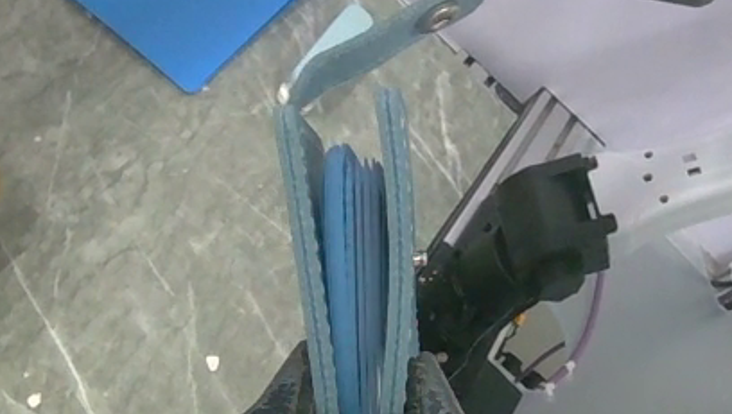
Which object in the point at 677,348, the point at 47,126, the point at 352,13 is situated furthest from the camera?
the point at 677,348

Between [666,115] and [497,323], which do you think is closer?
[497,323]

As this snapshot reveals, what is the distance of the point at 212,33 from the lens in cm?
62.4

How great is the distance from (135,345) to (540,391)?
32.4 centimetres

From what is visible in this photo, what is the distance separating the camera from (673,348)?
0.74 meters

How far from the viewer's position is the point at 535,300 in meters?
0.55

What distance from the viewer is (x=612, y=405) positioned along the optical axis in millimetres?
653

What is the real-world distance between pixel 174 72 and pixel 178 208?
114 millimetres

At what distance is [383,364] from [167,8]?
0.56m

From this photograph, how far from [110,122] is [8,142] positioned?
68 mm

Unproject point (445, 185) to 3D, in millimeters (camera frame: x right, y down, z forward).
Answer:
(72, -18, 687)

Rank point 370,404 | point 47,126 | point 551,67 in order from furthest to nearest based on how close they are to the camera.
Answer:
point 551,67
point 47,126
point 370,404

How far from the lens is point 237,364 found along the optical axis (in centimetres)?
50.1

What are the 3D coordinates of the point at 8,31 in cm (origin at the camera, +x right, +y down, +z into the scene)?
(-23.8, -11.6, 53.8)

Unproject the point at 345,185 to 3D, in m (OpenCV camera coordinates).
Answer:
(-0.003, -0.003, 0.107)

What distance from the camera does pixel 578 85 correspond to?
2.657 feet

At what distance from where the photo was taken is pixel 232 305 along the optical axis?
52.0 centimetres

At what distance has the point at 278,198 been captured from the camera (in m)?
0.58

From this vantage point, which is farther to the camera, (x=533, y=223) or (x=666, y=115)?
(x=666, y=115)

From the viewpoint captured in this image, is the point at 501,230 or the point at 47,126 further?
the point at 501,230

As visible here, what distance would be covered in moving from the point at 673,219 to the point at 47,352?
39.8 centimetres

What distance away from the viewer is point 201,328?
0.50 metres
